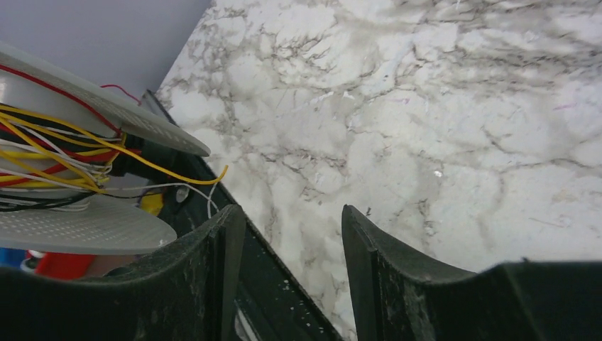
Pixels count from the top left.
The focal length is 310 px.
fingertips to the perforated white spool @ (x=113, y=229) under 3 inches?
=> no
